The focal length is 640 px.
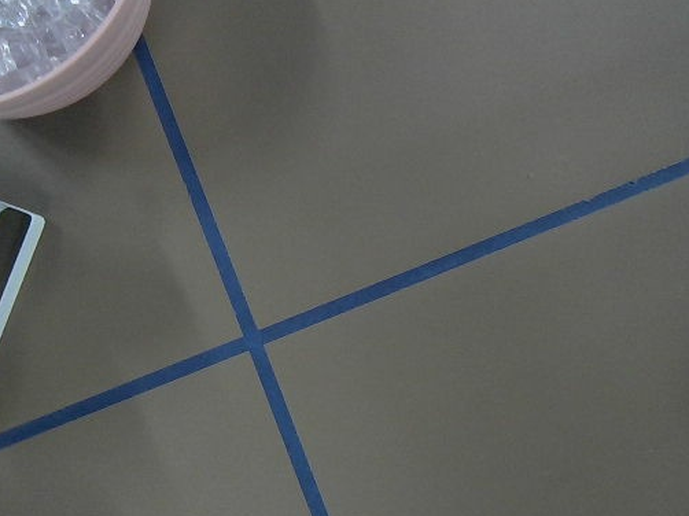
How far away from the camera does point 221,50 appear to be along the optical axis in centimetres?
42.8

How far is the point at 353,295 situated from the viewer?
40.7cm

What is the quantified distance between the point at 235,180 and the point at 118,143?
0.263 feet

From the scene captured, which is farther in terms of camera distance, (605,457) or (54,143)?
(54,143)

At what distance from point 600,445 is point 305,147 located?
0.873ft

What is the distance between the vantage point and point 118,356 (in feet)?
1.338

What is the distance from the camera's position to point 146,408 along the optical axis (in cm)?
40.4

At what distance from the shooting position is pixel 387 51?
42.4 centimetres

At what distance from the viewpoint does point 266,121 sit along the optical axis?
0.422 meters

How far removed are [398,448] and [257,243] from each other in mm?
158

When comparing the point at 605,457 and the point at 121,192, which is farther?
the point at 121,192

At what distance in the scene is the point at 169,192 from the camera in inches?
16.48

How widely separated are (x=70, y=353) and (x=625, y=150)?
0.379m

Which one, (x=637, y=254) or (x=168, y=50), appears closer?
(x=637, y=254)

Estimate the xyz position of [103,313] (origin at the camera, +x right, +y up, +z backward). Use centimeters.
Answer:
(-15.4, -3.6, -41.1)

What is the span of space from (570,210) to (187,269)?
249mm

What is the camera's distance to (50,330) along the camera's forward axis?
41.1cm

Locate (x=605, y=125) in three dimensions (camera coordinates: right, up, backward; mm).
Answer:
(170, 86, -413)

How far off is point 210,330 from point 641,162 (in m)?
0.297

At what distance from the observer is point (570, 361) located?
397 millimetres

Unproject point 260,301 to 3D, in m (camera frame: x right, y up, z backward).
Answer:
(-0.054, -0.028, -0.409)
